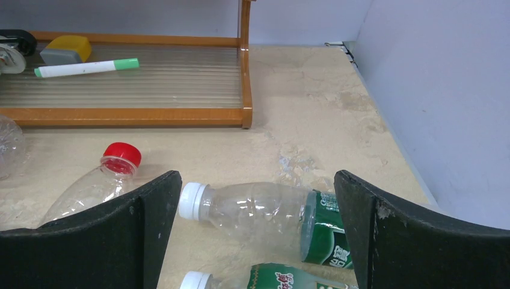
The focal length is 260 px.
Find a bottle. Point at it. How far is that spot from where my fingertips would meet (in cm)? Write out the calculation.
Where the fingertips would meet: pixel (257, 175), depth ≈ 15.0 cm
Bottle: pixel (280, 218), depth ≈ 19.9 cm
Ahead = object depth − fingertip depth = 19.9 − 15.0 = 4.9 cm
Right of the fingertips ≈ 1.7 cm
Down from the fingertips ≈ 3.8 cm
Distance = √(ahead² + right² + down²) = √(4.9² + 1.7² + 3.8²) = 6.4 cm
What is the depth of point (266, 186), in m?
0.217
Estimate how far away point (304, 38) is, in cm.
48.9
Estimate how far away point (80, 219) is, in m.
0.081
